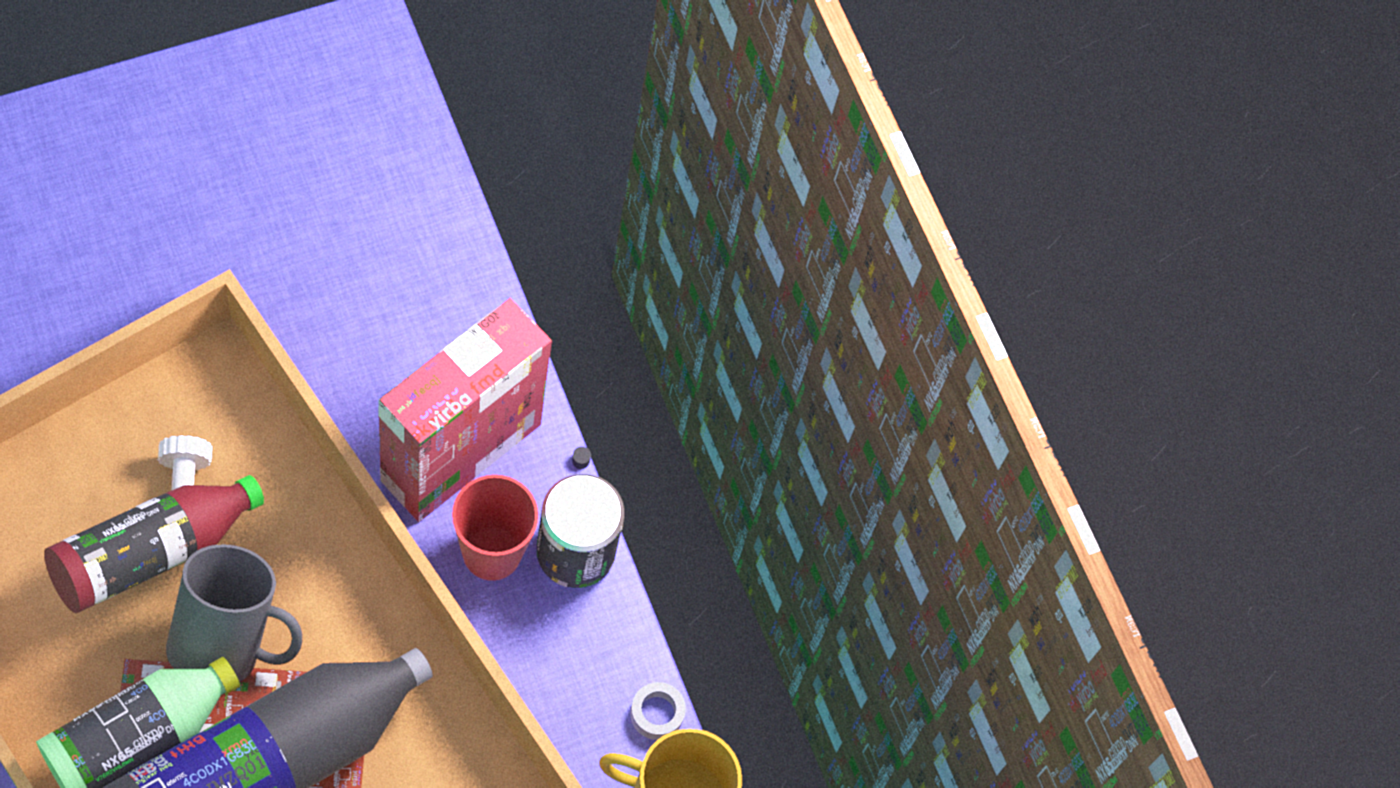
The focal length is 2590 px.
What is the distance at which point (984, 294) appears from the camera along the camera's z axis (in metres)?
3.589

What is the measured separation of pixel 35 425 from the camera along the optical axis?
2.396m

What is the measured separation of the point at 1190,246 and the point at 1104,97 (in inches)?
10.17

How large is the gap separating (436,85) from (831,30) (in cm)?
43.7

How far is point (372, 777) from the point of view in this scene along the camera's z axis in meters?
2.299

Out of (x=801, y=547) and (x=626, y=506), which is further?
(x=626, y=506)

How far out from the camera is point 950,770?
9.031 ft

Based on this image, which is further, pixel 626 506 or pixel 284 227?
pixel 626 506

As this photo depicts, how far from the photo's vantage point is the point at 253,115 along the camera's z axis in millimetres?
2548

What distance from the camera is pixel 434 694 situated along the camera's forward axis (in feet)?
7.659

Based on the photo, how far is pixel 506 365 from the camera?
88.87 inches

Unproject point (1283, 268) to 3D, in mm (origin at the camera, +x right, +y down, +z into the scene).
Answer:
(824, -177, 3654)

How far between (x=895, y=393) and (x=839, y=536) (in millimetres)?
384

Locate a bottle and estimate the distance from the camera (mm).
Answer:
(135, 725), 2187 mm

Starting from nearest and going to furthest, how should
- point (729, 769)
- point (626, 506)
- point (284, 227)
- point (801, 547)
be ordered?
point (729, 769), point (284, 227), point (801, 547), point (626, 506)

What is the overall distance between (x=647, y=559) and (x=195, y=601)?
1219 mm

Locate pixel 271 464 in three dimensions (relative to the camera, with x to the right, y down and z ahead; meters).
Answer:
(-0.398, 0.066, 2.405)

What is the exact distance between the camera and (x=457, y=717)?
7.639ft
